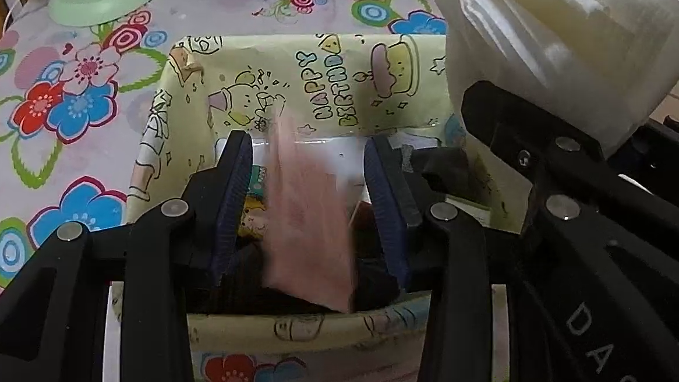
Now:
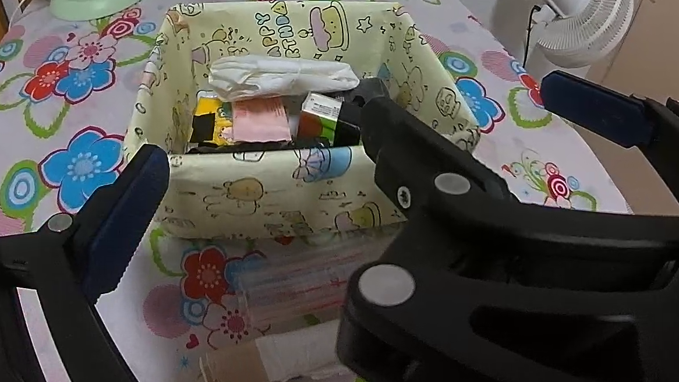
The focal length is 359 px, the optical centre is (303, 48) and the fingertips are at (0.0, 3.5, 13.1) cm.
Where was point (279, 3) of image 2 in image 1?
[330, 36]
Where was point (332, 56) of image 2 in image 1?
[395, 103]
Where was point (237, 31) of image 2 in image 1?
[270, 75]
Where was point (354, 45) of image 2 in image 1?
[425, 89]
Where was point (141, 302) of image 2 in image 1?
out of view
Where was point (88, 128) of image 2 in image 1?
[83, 180]
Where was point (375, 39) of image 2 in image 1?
[450, 81]
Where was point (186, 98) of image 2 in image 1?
[201, 160]
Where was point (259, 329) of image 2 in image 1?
out of view
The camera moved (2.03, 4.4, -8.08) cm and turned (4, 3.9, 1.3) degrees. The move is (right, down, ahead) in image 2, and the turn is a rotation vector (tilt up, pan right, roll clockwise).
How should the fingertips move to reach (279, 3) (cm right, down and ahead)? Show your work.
Same point in image 1: (330, 36)
Lens distortion: small
Without the rotation = (330, 36) rotated by (-4, -3.9, -1.3) degrees = (306, 61)
Shift in y = 61 - 3 = 58 px
Pixels from centre = 61 - 48 = 13 px
Depth = (focal length × move down - pixels from centre × move ahead) / shift = (359 × 4.4 - 13 × (-8.08)) / 58 = (1579.6 - (-105.04)) / 58 = 1684.64 / 58 = 29.0 cm
Right of the camera = (x - centre x) × depth / focal length = (279 - 303) × 29.0 / 359 = -1.9 cm
Down from the camera = (y - centre y) × depth / focal length = (3 - 48) × 29.0 / 359 = -3.6 cm
From the fingertips = (right, down, depth) - fingertips = (-1.9, -3.6, 29.0) - (0.0, 3.5, 13.1) = (-1.9, -7.1, 15.9) cm
If I closed now, would that point be between the fingertips? no
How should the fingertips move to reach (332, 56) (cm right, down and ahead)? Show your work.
Same point in image 1: (395, 103)
Lens distortion: small
Without the rotation = (395, 103) rotated by (-4, -3.9, -1.3) degrees = (372, 126)
Shift in y = 126 - 56 = 70 px
Pixels from centre = 126 - 48 = 78 px
Depth = (focal length × move down - pixels from centre × move ahead) / shift = (359 × 4.4 - 78 × (-8.08)) / 70 = (1579.6 - (-630.24)) / 70 = 2209.84 / 70 = 31.6 cm
Right of the camera = (x - centre x) × depth / focal length = (332 - 303) × 31.6 / 359 = 2.6 cm
Down from the camera = (y - centre y) × depth / focal length = (56 - 48) × 31.6 / 359 = 0.7 cm
From the fingertips = (right, down, depth) - fingertips = (2.6, 0.7, 31.6) - (0.0, 3.5, 13.1) = (2.6, -2.8, 18.5) cm
If I closed now, would that point be between the fingertips? no
